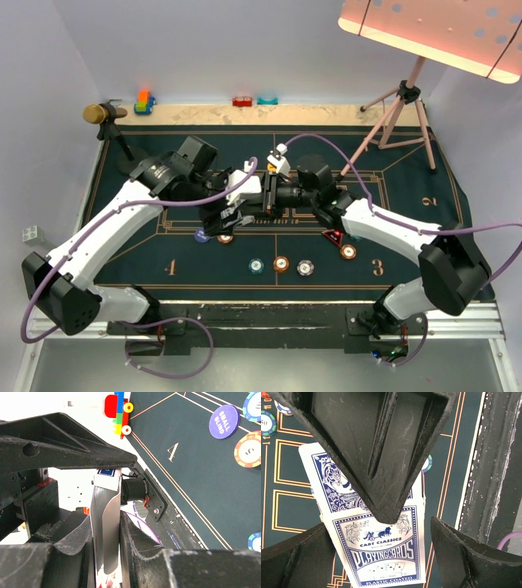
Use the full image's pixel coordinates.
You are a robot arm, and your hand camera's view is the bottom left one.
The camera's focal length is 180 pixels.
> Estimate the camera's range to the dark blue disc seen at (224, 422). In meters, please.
0.258 meters.
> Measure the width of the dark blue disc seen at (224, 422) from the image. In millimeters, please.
45 millimeters.
